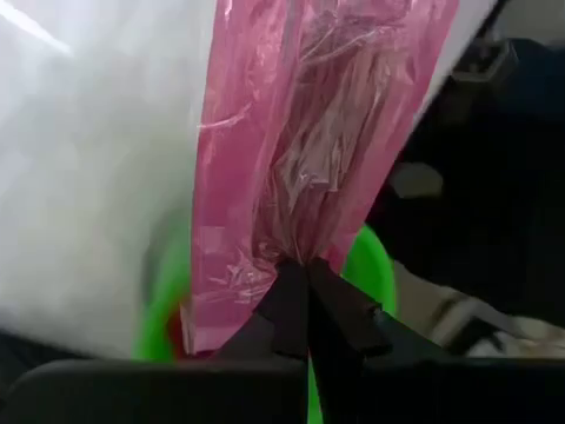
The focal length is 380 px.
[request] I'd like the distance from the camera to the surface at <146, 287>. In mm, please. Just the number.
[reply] 316
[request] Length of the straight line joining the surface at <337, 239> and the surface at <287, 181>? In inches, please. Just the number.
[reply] 0.9
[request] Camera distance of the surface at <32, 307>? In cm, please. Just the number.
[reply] 27.7
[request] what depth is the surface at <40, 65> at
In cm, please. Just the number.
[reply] 23.6
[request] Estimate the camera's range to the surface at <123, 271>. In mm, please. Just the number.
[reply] 302
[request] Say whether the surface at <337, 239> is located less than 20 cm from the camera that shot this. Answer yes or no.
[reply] Yes
